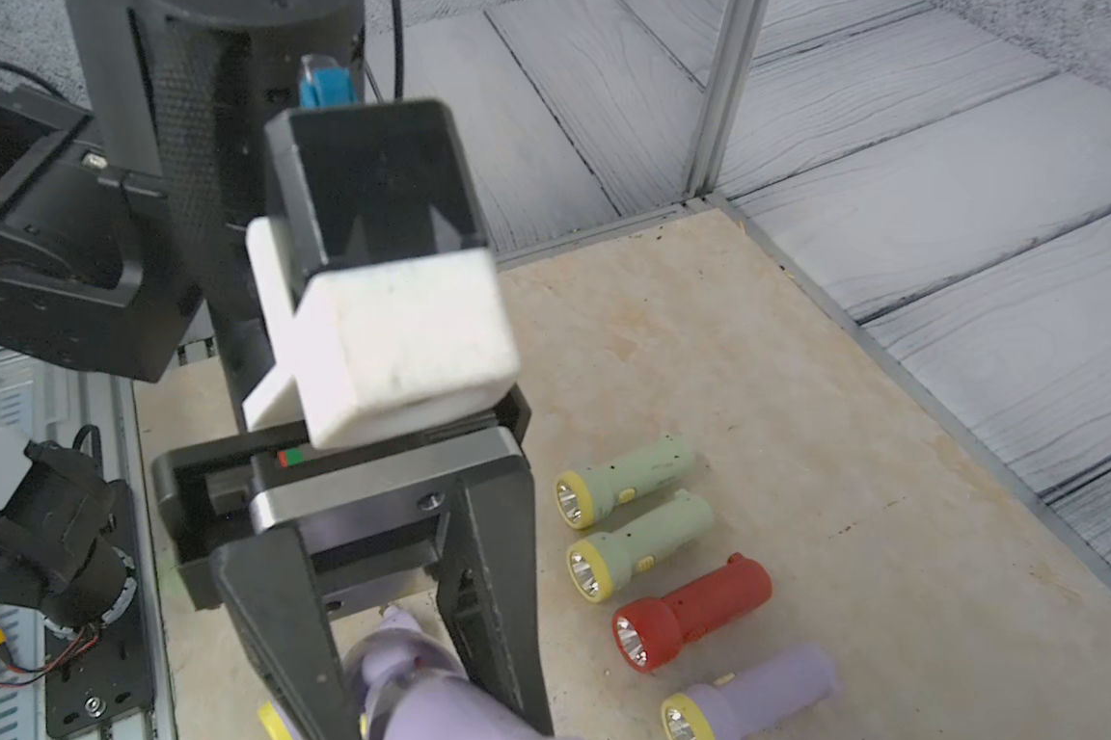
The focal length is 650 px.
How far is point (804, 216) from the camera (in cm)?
72.4
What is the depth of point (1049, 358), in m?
0.54
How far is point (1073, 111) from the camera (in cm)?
49.3
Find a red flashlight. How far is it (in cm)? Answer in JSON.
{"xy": [657, 624], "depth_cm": 45.8}
